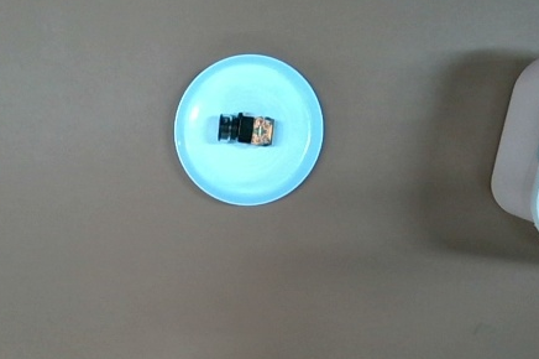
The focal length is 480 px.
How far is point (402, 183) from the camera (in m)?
0.620
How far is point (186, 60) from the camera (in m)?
0.604
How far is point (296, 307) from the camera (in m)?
0.658
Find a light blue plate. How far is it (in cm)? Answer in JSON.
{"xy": [252, 84], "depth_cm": 59.9}
